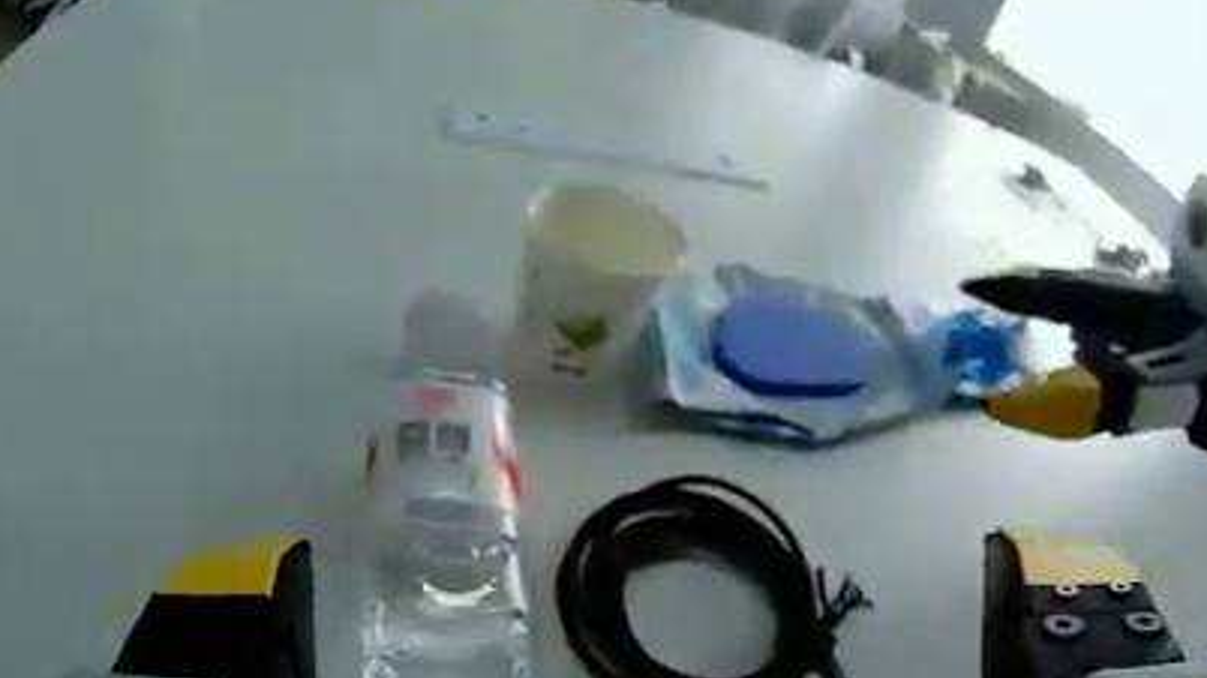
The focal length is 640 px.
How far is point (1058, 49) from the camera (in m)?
2.09
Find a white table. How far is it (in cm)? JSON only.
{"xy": [118, 289], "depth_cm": 24.3}
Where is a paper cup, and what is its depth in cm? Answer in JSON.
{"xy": [592, 280], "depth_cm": 25.5}
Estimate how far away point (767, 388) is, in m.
0.34
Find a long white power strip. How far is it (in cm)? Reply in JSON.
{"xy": [601, 148], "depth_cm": 52.3}
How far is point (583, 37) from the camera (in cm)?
76.0
